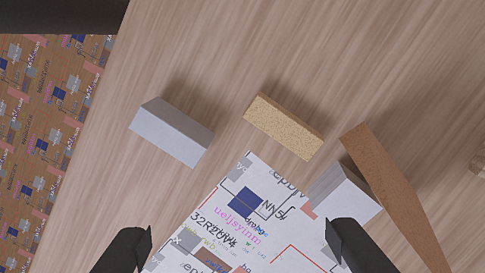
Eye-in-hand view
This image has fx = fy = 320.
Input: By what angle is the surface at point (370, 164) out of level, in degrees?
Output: 90°
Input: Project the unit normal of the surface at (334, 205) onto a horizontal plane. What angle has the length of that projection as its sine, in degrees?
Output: 0°
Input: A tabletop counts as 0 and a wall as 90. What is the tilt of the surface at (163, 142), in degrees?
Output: 0°
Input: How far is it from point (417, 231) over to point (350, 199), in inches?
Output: 3 inches
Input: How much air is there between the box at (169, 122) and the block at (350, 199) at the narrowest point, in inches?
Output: 5 inches
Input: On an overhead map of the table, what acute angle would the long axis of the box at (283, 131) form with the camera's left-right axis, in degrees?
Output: 34°
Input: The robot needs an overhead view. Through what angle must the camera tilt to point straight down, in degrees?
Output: 18°
